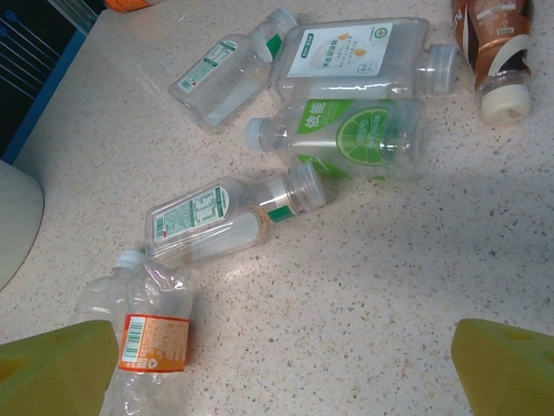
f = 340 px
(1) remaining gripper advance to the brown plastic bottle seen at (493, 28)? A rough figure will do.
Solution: approx. 9 inches
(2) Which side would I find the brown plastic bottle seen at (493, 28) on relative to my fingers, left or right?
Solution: right
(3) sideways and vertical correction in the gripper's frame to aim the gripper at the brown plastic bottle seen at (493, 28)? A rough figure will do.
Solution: right 7 inches; up 3 inches
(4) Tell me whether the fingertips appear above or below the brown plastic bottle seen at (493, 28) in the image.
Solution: below
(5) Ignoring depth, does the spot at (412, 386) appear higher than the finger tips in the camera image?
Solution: no
